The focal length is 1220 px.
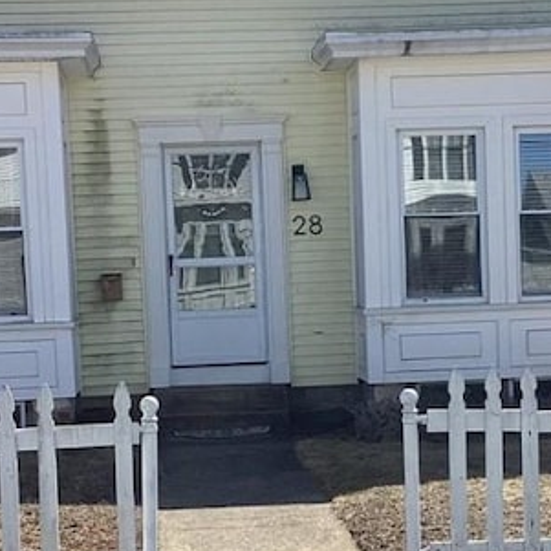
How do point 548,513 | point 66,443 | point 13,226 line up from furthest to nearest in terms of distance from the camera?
point 13,226
point 548,513
point 66,443

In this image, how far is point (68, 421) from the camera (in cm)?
1046

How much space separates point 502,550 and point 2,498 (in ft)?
6.91

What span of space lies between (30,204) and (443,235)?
362 cm

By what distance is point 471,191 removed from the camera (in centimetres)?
1091

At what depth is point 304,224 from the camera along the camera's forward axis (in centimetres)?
1157

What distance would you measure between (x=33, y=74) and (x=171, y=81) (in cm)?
142

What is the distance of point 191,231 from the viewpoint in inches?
459

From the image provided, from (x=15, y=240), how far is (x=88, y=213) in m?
0.95

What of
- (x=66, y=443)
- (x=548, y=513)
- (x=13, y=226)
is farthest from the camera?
(x=13, y=226)

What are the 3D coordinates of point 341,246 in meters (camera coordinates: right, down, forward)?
(0.63, -0.27, 11.59)

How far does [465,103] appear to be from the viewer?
10.8 m

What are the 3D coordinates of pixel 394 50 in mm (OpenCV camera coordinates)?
(1020, -1921, 10536)

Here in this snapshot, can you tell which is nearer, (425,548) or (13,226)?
(425,548)

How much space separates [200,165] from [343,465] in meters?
3.75

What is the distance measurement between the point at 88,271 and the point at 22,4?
2490 millimetres

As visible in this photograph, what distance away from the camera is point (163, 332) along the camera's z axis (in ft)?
38.0

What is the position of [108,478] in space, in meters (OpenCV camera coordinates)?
(-1.19, 1.46, 8.72)

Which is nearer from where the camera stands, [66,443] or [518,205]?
[66,443]

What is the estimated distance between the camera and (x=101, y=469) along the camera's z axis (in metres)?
9.07

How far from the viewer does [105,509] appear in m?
7.66

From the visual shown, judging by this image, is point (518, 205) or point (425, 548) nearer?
point (425, 548)

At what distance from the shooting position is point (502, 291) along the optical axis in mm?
10802
